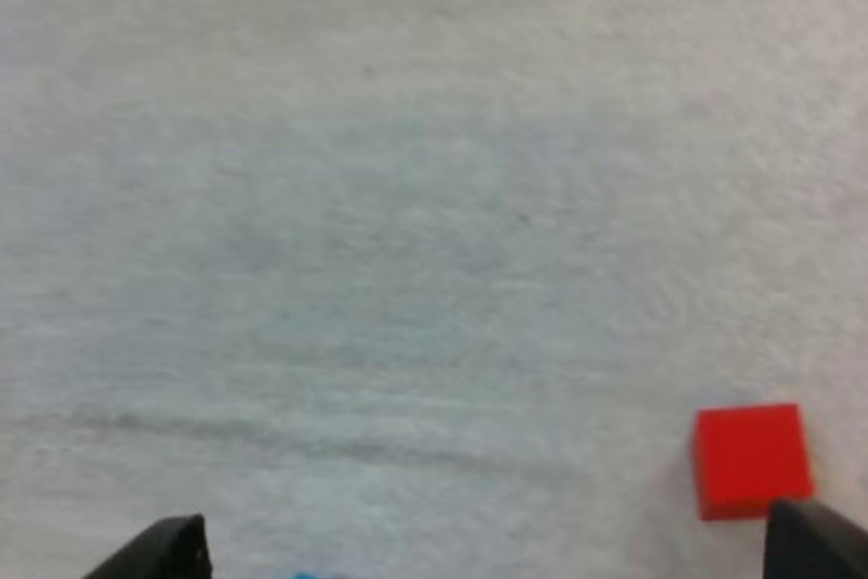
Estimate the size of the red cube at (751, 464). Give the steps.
Real span: about 4.6 cm
Edge pixels: (747, 407), (756, 517)
Span in pixels = sqrt((756 - 747)^2 + (517 - 407)^2) = 110 px
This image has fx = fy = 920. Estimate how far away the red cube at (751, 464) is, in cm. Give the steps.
Depth = focal length * real span / span in pixels = 920 * 4.6 / 110 = 38.5 cm
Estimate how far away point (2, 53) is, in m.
0.58
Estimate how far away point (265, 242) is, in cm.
49.1
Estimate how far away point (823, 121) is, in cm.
45.7
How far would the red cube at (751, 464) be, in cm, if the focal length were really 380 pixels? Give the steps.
Depth = focal length * real span / span in pixels = 380 * 4.6 / 110 = 15.9 cm
